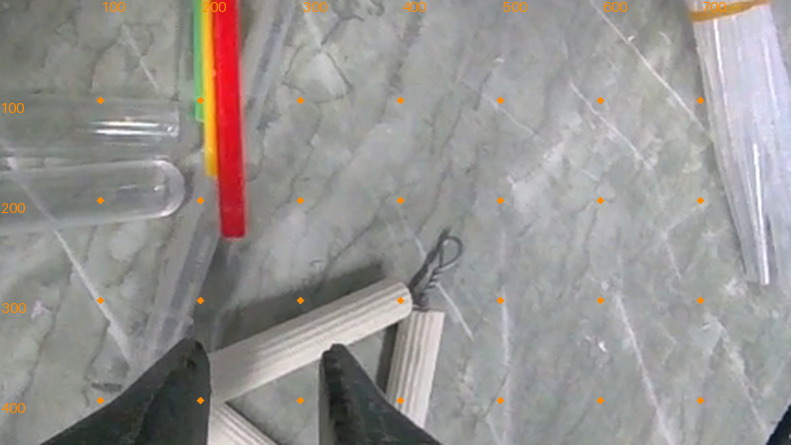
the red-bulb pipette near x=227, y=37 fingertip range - 70mm.
